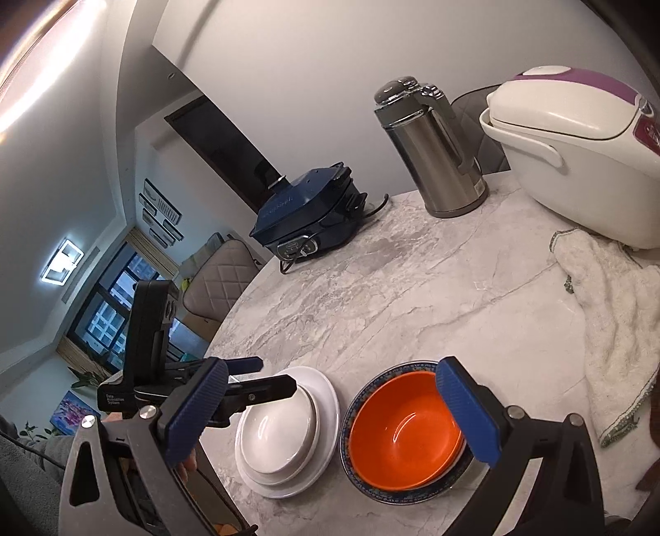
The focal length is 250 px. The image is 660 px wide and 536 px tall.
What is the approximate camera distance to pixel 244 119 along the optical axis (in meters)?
1.108

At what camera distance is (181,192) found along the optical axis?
6.871 ft

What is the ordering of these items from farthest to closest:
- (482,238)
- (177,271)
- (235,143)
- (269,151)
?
1. (177,271)
2. (235,143)
3. (269,151)
4. (482,238)

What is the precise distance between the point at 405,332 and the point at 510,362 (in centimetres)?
15.8

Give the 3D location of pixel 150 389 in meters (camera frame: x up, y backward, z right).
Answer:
(-0.066, -0.121, -0.116)

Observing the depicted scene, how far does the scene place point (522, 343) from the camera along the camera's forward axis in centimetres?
22.1

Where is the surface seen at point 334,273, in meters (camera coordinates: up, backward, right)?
(0.029, -0.579, 0.006)

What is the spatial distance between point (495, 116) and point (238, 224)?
2373 millimetres

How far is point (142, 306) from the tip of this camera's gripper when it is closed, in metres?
0.129

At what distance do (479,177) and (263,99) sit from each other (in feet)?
3.608

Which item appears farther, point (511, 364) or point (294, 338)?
point (294, 338)

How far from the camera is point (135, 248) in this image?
151.45 inches

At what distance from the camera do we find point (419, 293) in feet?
1.237

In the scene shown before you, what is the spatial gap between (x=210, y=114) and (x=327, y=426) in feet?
9.244

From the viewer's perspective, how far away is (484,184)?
40.6 centimetres

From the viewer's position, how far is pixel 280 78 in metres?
0.837

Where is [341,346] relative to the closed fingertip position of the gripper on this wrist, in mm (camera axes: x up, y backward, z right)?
(-63, -279, 15)

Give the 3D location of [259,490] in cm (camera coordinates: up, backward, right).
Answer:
(-29.7, -26.7, -10.5)

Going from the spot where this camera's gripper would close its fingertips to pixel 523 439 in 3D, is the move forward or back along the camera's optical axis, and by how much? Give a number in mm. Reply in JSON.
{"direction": "back", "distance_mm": 80}

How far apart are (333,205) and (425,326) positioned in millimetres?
374

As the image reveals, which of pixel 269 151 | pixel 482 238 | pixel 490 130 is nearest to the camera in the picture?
pixel 490 130

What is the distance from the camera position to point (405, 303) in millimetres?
384

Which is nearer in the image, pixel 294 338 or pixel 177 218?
pixel 294 338

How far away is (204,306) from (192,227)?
1.939 m

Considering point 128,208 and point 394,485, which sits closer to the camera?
point 394,485

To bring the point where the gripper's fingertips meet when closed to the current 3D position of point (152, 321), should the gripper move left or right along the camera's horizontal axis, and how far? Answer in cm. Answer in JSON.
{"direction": "left", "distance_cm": 12.0}

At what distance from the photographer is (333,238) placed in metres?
0.622
